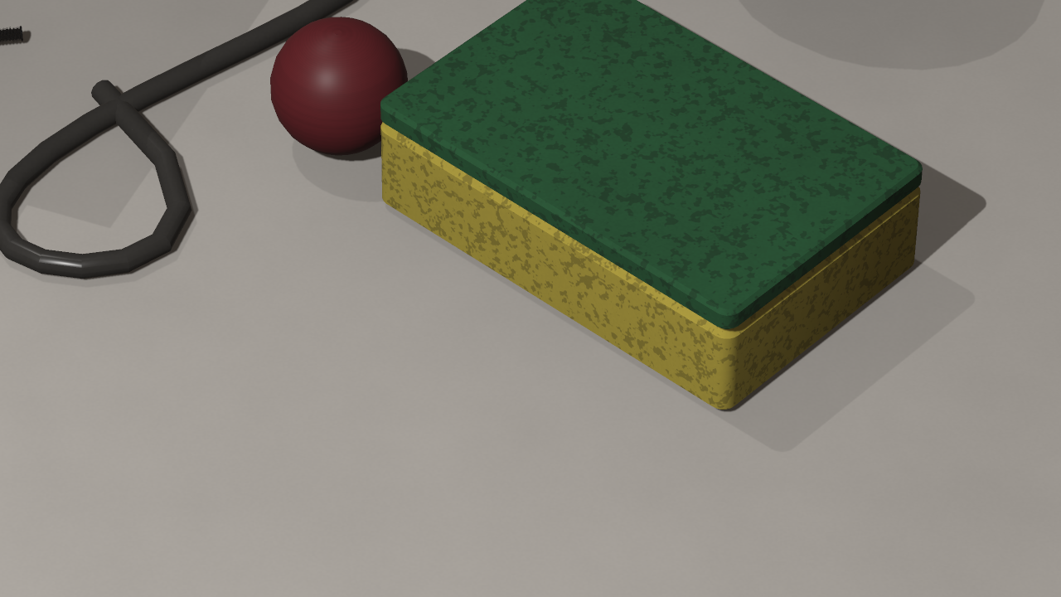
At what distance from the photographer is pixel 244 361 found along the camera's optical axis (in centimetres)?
104.0

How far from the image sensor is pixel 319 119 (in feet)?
3.519

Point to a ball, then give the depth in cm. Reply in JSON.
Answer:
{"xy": [335, 84], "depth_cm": 107.0}

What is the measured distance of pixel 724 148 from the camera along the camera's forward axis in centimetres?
104.7

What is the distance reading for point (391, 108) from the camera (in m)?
1.057

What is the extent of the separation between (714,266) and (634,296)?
0.82 inches

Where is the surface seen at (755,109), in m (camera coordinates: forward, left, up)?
(1.058, -0.052, 0.044)

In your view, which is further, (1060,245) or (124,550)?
(1060,245)

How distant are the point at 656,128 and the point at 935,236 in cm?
7.4

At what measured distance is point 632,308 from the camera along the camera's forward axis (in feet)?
3.376

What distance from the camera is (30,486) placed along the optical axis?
1009 mm

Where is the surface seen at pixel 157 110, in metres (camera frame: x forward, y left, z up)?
(1.104, 0.091, 0.046)

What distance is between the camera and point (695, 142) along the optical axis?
1.049 meters

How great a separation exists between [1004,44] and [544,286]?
150mm

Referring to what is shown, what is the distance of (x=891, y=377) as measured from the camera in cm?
103.8

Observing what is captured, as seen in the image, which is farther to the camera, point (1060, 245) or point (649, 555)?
point (1060, 245)
